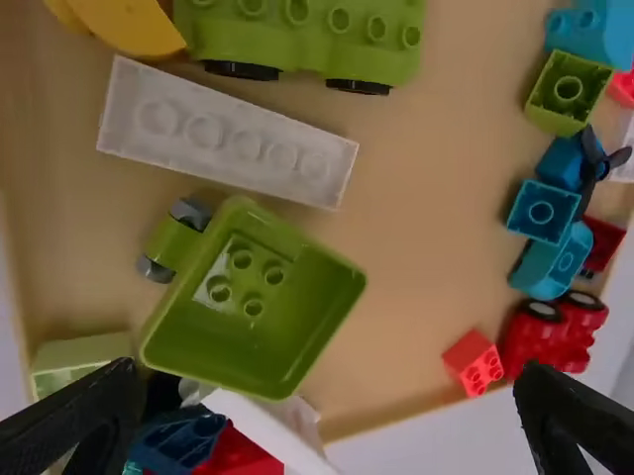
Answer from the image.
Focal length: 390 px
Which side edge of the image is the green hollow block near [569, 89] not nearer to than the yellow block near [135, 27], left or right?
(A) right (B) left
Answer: (B) left
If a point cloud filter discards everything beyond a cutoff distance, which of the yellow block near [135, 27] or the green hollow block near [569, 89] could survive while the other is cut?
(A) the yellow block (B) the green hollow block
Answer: (A) the yellow block
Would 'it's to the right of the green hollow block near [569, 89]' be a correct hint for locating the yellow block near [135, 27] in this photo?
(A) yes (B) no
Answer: (B) no
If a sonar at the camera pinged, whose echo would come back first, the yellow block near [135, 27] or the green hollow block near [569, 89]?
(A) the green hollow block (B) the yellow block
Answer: (B) the yellow block
